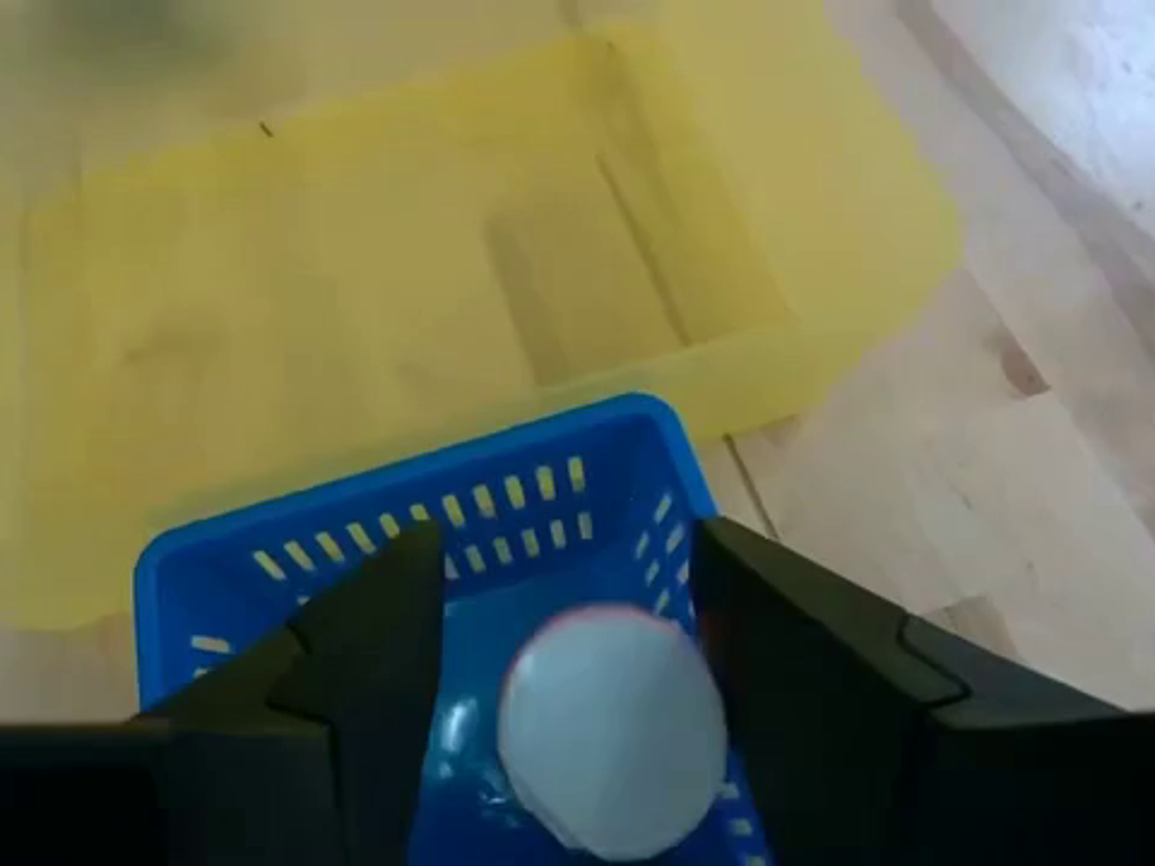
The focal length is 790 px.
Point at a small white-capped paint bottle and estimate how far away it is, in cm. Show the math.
Location: (614, 720)
Opposite edges: (499, 732), (725, 732)
Size in the image = 725 - 499 = 226 px
Actual size ≈ 2.7 cm
Distance = focal length × actual size / size in the image = 790 × 2.7 / 226 = 9.4 cm
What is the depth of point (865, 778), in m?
0.07
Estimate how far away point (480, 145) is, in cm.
26.8
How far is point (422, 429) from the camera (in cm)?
22.4
